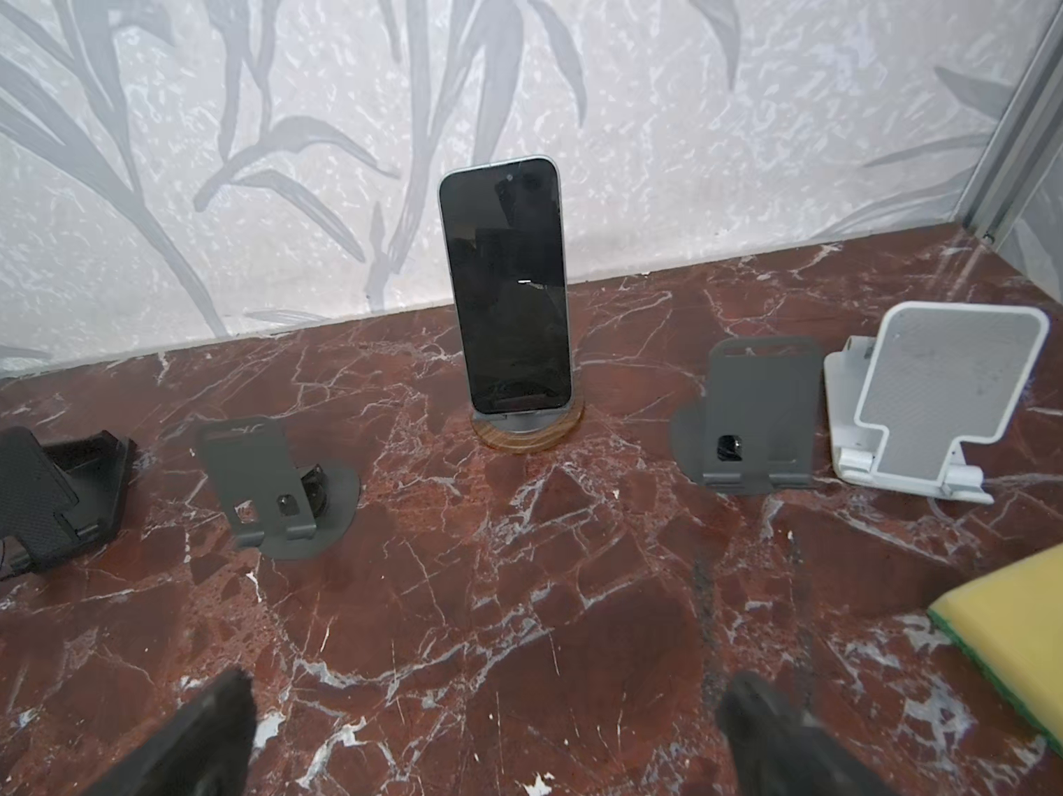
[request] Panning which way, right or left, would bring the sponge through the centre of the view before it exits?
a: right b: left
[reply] a: right
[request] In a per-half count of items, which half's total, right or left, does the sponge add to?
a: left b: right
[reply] b: right
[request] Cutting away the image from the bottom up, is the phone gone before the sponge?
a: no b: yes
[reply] a: no
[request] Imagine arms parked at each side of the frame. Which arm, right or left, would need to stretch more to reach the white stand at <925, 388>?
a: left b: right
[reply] a: left
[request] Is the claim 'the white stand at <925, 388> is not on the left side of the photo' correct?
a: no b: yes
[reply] b: yes
